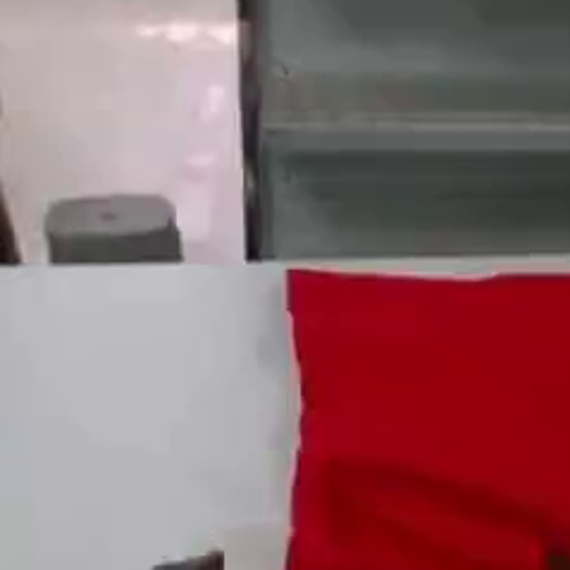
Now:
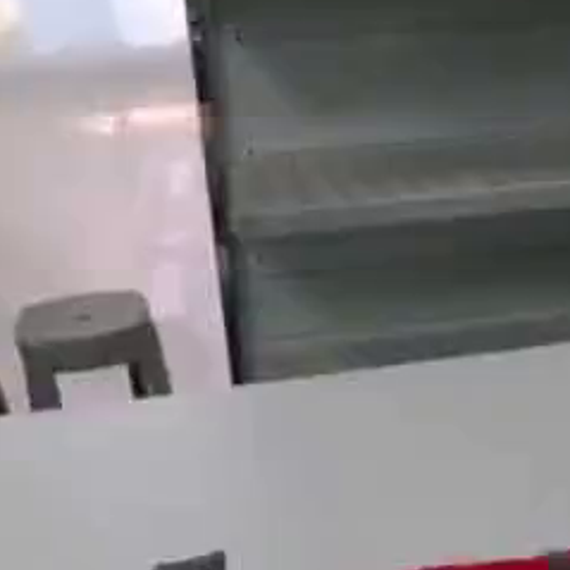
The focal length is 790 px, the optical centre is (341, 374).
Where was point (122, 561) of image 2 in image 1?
[143, 379]
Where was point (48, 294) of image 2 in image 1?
[77, 192]
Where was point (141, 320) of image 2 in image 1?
[165, 224]
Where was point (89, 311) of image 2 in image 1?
[115, 211]
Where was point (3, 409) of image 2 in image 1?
hidden
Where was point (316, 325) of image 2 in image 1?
[332, 247]
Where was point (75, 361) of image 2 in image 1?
[98, 255]
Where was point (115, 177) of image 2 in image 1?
[151, 83]
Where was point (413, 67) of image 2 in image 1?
[454, 0]
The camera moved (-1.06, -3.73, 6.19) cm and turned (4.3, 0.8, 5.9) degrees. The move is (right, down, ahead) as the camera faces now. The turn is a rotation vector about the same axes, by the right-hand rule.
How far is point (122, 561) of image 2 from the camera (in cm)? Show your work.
In image 1: (143, 379)
Lens distortion: small
Without the rotation = (143, 379) rotated by (-4.3, -0.8, -5.9) degrees = (135, 460)
Parallax in y = 460 - 561 = -101 px
Pixels from centre = 460 - 374 = 86 px
Depth = (focal length * move down - pixels from centre * move ahead) / parallax = (790 * (-3.73) - 86 * 6.19) / (-101) = (-2946.7 - 532.34) / (-101) = -3479.04 / (-101) = 34.4 cm
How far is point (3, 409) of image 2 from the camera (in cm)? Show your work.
In image 1: hidden, so can't triangulate
Estimated depth ~ 146.1 cm
